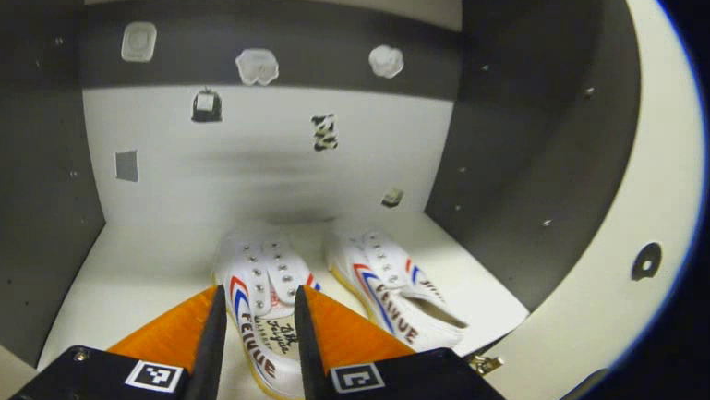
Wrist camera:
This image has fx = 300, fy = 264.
Q1. How far away from the viewer does the point at (450, 221) sit? Report lengths in centimetres. Number only.
A1. 45.6

Q2. Camera-to-point at (158, 327) range? Report lengths in centimetres. Number only.
A2. 9.3

Q3. Which one is more in the foreground, the point at (508, 187) or the point at (432, 328)?
A3. point at (432, 328)

Q4. Nearer to camera: the point at (153, 220), or the point at (107, 269)?
A4. point at (107, 269)

Q5. Taking 42 centimetres as the threshold, is the point at (179, 245) beyond it from the camera?
A5. No.

